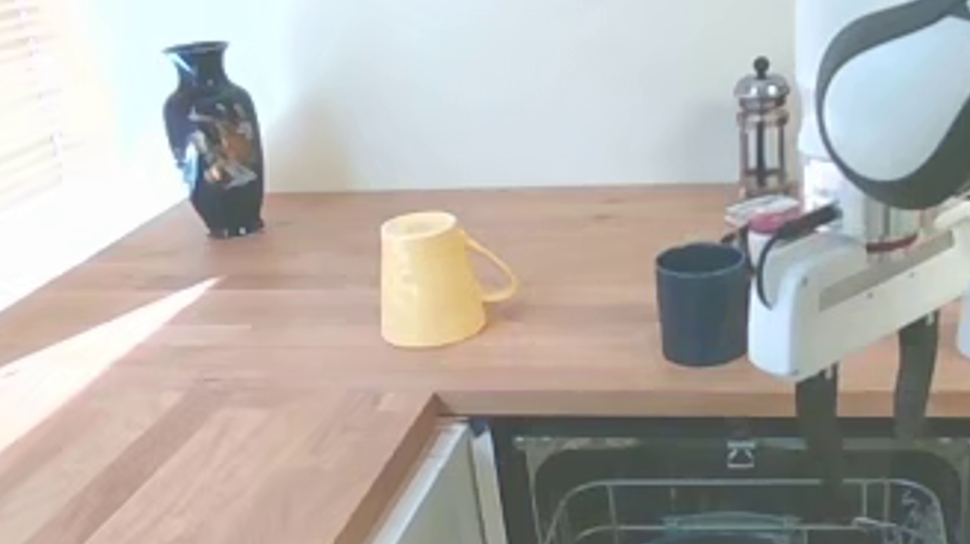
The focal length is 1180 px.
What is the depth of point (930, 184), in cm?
58.3
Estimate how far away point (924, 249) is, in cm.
78.3
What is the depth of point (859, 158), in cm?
59.3
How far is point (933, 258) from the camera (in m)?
0.788
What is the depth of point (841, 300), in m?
0.733
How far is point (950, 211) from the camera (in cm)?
77.1
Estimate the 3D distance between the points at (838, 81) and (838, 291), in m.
0.176
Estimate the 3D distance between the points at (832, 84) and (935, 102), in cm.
5.8
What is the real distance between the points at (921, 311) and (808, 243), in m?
0.121
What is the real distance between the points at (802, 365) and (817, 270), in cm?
5.9
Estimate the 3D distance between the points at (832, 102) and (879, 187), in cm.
5.0
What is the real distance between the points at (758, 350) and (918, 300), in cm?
13.1
